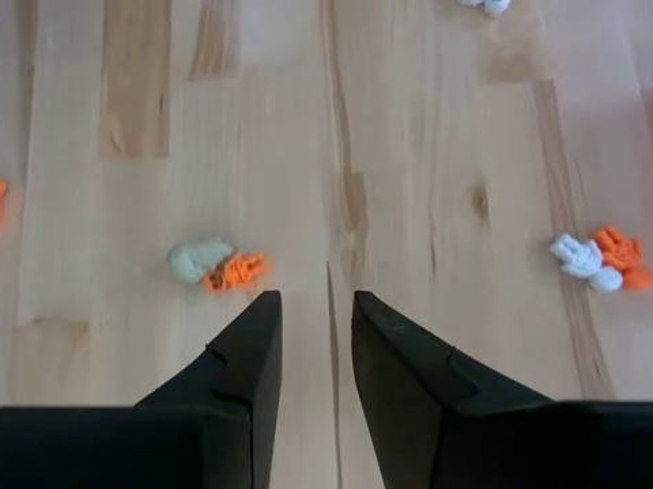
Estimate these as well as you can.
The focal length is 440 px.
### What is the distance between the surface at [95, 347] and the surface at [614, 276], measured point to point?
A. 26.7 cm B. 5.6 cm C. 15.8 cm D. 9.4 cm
A

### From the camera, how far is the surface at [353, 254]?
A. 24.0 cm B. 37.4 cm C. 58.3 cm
A

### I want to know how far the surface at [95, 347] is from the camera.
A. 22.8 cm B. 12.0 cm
A

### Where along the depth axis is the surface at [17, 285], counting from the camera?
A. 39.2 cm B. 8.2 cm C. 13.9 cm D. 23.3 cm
D

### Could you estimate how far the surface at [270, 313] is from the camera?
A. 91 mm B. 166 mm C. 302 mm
A

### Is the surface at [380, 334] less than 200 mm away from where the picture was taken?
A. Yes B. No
A

